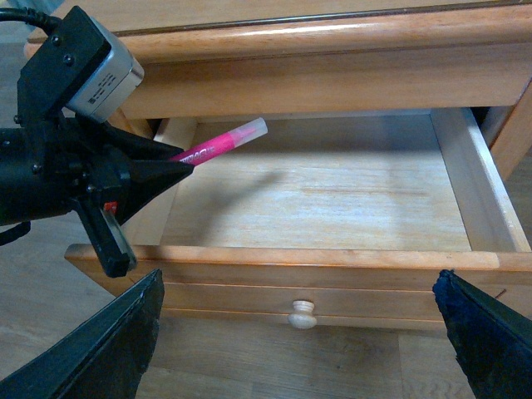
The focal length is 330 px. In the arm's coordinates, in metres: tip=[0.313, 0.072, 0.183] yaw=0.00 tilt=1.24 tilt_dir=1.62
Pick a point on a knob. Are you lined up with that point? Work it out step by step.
Knob: pixel (302, 314)
Where the gripper would land if lowered straight down: below the image
Gap right in the image ≈ -0.003 m
Gap up in the image ≈ 0.060 m
Image right, in the arm's axes = (cos(yaw), sin(yaw)) = (cos(0.00), sin(0.00)) = (1.000, 0.000)
Image up, in the arm's axes = (-sin(yaw), cos(yaw)) = (0.000, 1.000)
Move = gap right × image right + gap up × image up = -0.003 × (1.000, 0.000) + 0.060 × (0.000, 1.000) = (-0.003, 0.060) m
New position = tip + move = (0.313, 0.072) + (-0.003, 0.060) = (0.310, 0.132) m
Distance to move = √((-0.003)² + 0.060²) = 0.060 m
Lined up (within 0.02 m)? 0.060 ≥ 0.02, so no
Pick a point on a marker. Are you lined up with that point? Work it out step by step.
Marker: pixel (220, 143)
Where the gripper would land if lowered straight down: below the image
Gap right in the image ≈ -0.063 m
Gap up in the image ≈ 0.185 m
Image right, in the arm's axes = (cos(yaw), sin(yaw)) = (cos(0.00), sin(0.00)) = (1.000, 0.000)
Image up, in the arm's axes = (-sin(yaw), cos(yaw)) = (0.000, 1.000)
Move = gap right × image right + gap up × image up = -0.063 × (1.000, 0.000) + 0.185 × (0.000, 1.000) = (-0.063, 0.185) m
New position = tip + move = (0.313, 0.072) + (-0.063, 0.185) = (0.250, 0.257) m
Distance to move = √((-0.063)² + 0.185²) = 0.195 m
Lined up (within 0.02 m)? 0.195 ≥ 0.02, so no
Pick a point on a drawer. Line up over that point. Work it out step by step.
Drawer: pixel (332, 204)
Where the gripper would land if lowered straight down: below the image
Gap right in the image ≈ 0.039 m
Gap up in the image ≈ 0.203 m
Image right, in the arm's axes = (cos(yaw), sin(yaw)) = (cos(0.00), sin(0.00)) = (1.000, 0.000)
Image up, in the arm's axes = (-sin(yaw), cos(yaw)) = (0.000, 1.000)
Move = gap right × image right + gap up × image up = 0.039 × (1.000, 0.000) + 0.203 × (0.000, 1.000) = (0.039, 0.203) m
New position = tip + move = (0.313, 0.072) + (0.039, 0.203) = (0.352, 0.275) m
Distance to move = √(0.039² + 0.203²) = 0.207 m
Lined up before moving (within 0.02 m)? 0.207 ≥ 0.02, so no
